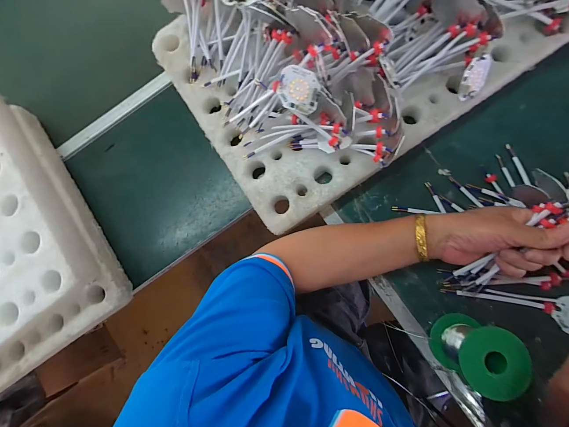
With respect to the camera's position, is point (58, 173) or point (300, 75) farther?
point (58, 173)

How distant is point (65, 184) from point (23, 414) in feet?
3.383

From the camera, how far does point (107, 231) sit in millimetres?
423

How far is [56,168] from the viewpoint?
1.386 ft

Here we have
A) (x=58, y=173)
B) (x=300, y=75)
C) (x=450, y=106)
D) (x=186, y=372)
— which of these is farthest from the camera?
(x=58, y=173)

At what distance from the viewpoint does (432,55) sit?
1.067 feet

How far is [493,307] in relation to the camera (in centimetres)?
34.2

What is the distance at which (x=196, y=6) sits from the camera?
1.202 ft

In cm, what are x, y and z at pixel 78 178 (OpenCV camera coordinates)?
(-33.6, -5.6, 44.0)

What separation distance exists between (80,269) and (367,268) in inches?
14.38

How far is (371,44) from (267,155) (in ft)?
0.590

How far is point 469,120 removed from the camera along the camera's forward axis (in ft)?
1.203

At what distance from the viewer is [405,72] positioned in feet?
1.125

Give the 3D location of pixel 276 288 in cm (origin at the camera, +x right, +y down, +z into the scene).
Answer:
(-0.8, 7.8, 27.9)

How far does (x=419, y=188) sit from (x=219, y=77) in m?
0.323

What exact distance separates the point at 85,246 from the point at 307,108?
0.352 meters

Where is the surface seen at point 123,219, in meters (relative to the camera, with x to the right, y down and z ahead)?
(-0.253, 0.009, 0.423)

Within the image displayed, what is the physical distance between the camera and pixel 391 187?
0.374 metres

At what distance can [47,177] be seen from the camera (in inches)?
15.63

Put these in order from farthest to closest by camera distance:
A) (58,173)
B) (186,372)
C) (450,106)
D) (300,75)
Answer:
(58,173), (450,106), (300,75), (186,372)

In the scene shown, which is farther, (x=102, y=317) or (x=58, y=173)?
(x=58, y=173)

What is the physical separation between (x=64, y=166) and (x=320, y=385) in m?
0.497

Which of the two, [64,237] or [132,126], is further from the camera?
[132,126]
